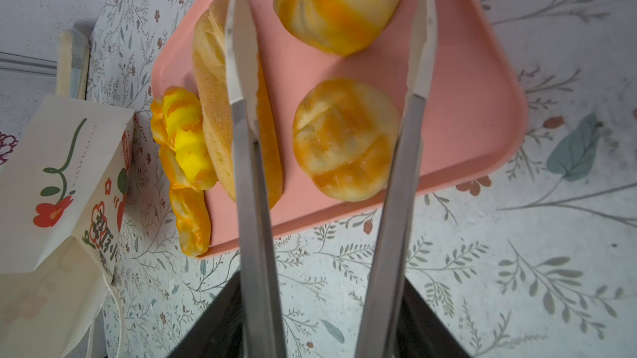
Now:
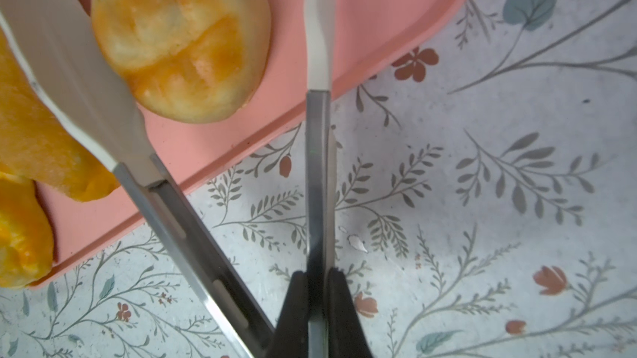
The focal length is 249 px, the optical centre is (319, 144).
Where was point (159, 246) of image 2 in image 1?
[275, 254]
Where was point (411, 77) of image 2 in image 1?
[468, 191]
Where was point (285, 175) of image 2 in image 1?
[367, 233]
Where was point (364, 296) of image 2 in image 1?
hidden
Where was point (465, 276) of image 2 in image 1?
[498, 346]
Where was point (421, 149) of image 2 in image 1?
[471, 243]
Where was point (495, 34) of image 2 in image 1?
[538, 177]
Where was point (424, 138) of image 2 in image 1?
[474, 236]
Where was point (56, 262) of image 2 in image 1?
[210, 244]
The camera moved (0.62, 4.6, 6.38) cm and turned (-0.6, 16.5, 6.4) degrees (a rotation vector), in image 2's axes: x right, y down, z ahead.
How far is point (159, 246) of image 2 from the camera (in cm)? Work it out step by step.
In image 1: (275, 254)
Lens distortion: small
Corrected for the turn = (275, 254) rotated by (0.6, -16.5, -6.4) degrees = (210, 270)
Disparity in x = 210 - 159 = 51 px
Pixels from centre = 210 - 319 = -109 px
Depth = (focal length · move right - pixels from centre · move ahead) / disparity = (249 · 0.62 - (-109) · 6.38) / 51 = (154.38 - (-695.42)) / 51 = 849.8 / 51 = 16.7 cm
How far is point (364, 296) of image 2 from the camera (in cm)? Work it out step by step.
In image 1: hidden, so can't triangulate
Depth by eye ≈ 13.0 cm
